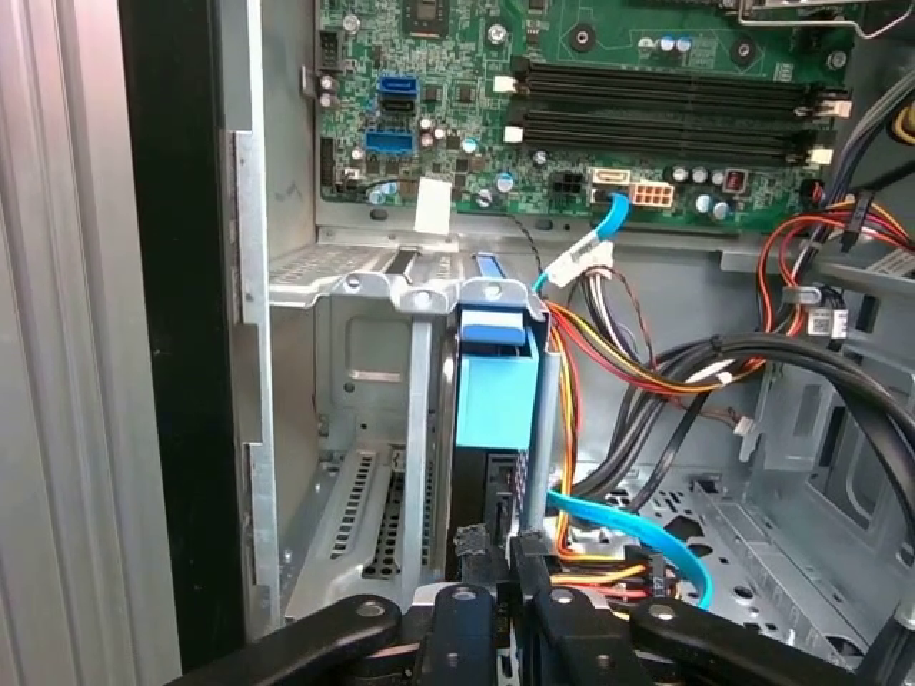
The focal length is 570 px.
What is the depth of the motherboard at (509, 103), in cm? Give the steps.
Real span ~ 24.4 cm
Edges: (319, 92), (836, 122)
Span in the image = sqrt((836 - 319)**2 + (122 - 92)**2) = 518 px
Distance = focal length * real span / span in the image = 570 * 24.4 / 518 = 26.8 cm
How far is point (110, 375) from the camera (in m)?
0.324
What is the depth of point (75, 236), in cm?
30.2
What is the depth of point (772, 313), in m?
0.298
